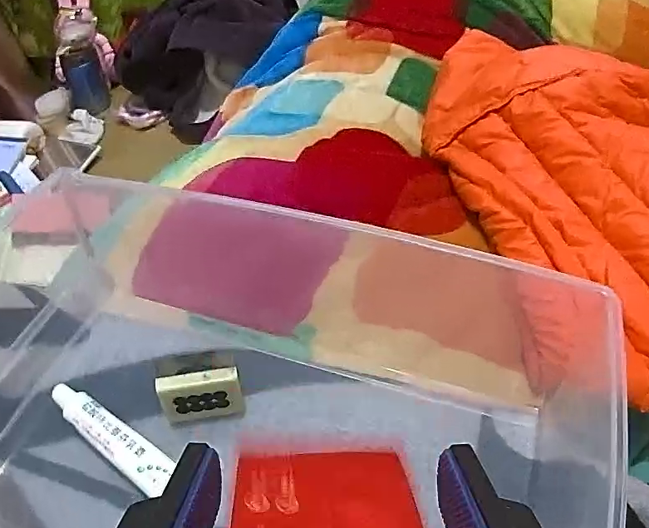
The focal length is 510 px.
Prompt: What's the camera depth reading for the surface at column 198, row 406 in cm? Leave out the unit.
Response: 20.3

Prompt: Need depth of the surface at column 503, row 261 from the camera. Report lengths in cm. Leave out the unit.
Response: 18.0

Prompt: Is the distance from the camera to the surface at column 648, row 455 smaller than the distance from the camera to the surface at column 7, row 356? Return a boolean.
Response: false

